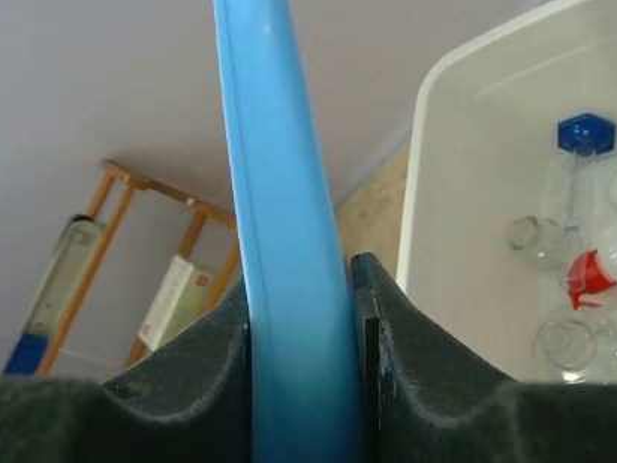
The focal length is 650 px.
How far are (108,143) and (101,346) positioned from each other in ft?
1.412

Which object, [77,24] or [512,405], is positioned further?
[77,24]

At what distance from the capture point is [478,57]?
0.545 metres

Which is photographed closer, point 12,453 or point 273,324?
point 12,453

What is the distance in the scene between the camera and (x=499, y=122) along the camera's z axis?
601mm

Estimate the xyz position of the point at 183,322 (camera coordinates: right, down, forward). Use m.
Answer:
(-0.148, 0.108, 0.780)

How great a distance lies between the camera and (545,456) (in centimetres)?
3.2

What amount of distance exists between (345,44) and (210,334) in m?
0.700

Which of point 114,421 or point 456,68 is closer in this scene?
point 114,421

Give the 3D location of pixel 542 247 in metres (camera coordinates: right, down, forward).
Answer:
(0.201, 0.014, 0.552)

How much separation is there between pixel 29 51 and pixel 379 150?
449mm

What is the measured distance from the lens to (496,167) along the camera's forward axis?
0.592 metres

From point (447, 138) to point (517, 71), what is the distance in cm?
8.4

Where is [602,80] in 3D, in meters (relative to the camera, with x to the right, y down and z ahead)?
(0.251, -0.129, 0.538)

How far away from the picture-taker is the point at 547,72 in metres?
0.546

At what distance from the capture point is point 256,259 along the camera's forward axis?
4.73 inches

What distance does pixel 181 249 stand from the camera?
873mm

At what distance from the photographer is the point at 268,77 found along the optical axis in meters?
0.135

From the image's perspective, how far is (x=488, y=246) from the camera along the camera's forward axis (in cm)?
56.3

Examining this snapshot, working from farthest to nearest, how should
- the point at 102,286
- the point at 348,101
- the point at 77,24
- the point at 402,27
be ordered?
the point at 102,286 → the point at 348,101 → the point at 402,27 → the point at 77,24

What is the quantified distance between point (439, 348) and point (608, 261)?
1.626ft

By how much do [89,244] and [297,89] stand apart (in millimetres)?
664

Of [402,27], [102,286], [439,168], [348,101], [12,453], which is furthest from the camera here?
[102,286]
